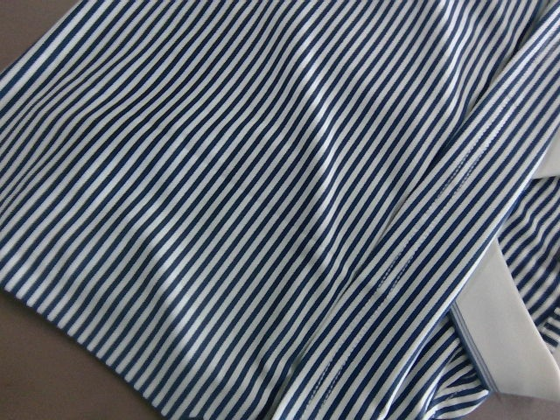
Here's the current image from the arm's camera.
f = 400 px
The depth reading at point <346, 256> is 0.226 m.
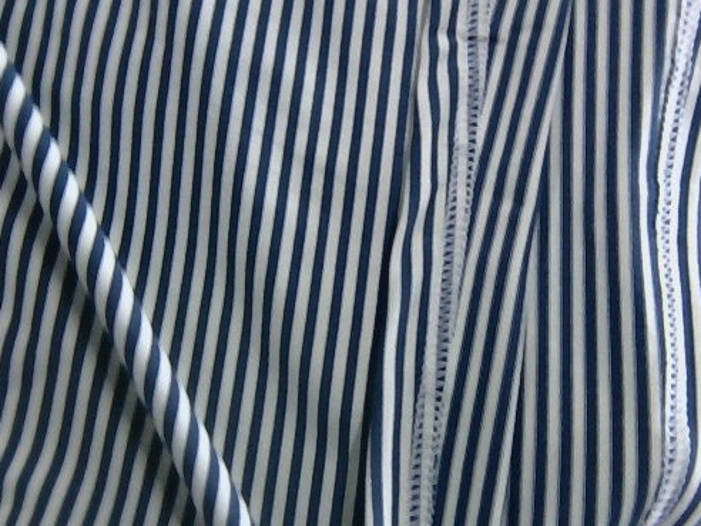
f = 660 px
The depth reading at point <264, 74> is 0.189 m.
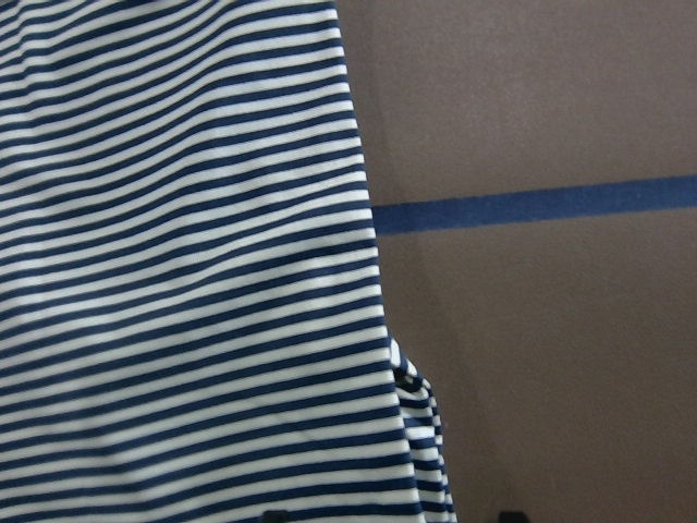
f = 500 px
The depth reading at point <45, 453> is 0.170 m.
